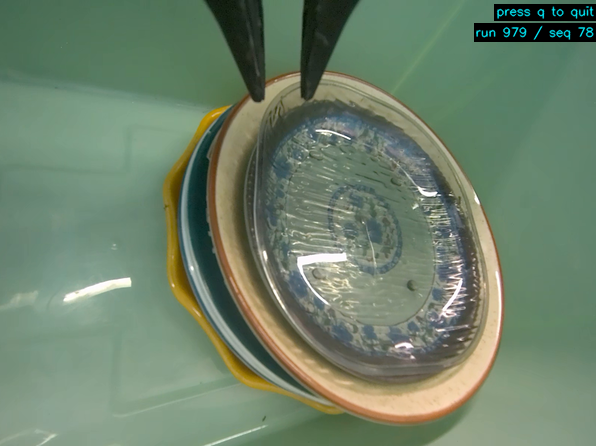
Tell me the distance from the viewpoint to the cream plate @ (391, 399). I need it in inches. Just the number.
3.7
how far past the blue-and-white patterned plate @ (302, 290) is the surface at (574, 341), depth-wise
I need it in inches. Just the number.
1.0
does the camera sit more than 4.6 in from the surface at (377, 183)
yes
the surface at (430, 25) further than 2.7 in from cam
yes
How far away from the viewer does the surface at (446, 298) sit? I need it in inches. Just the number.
5.2
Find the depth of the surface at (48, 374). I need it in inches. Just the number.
4.1
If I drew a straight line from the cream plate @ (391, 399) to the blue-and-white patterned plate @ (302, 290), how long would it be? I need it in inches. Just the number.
2.0
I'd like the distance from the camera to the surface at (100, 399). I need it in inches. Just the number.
4.2
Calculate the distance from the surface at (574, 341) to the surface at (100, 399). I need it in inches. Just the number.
8.9
